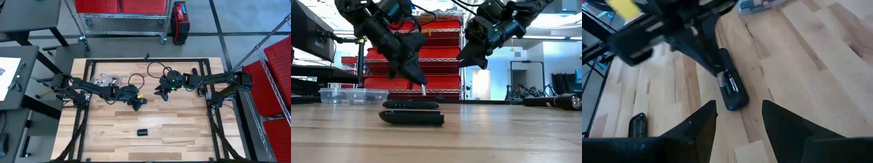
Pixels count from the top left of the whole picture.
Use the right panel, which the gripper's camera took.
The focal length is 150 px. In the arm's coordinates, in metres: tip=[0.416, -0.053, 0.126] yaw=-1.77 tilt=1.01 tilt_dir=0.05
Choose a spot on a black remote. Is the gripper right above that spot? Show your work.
Black remote: at (731, 90)
Going straight down, the gripper lands at: (767, 142)
Gap right in the picture ≈ -0.045 m
Gap up in the picture ≈ 0.083 m
Picture right, in the arm's axes = (cos(yaw), sin(yaw)) = (cos(-1.77), sin(-1.77)) = (-0.198, -0.980)
Picture up, in the arm's axes = (-sin(yaw), cos(yaw)) = (0.980, -0.198)
Move = gap right * picture right + gap up * picture up = -0.045 * (-0.198, -0.980) + 0.083 * (0.980, -0.198) = (0.090, 0.028) m
Goal = tip + move = (0.416, -0.053) + (0.090, 0.028) = (0.506, -0.025) m
Length of the move = sqrt(0.090^2 + 0.028^2) = 0.094 m
Lined up (within 0.02 m)? 0.094 >= 0.02, so no
